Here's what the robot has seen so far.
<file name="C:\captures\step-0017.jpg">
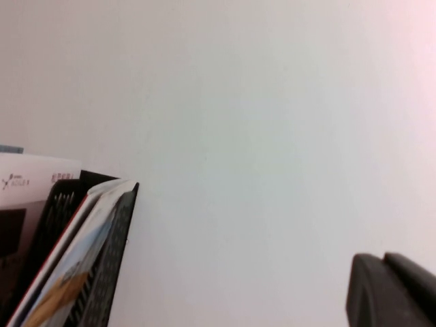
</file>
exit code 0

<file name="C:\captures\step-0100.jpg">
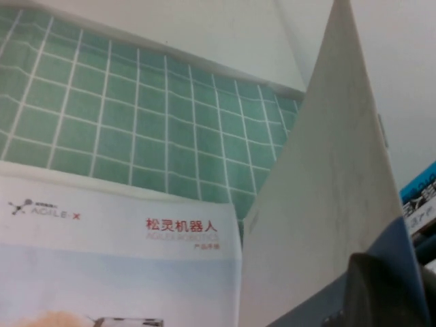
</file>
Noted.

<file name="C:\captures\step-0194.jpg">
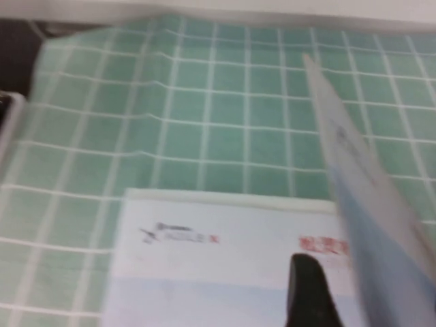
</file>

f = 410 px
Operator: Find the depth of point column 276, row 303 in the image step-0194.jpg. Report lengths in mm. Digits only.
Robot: 275
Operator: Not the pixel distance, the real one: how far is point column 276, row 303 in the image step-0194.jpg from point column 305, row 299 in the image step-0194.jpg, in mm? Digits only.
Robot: 201
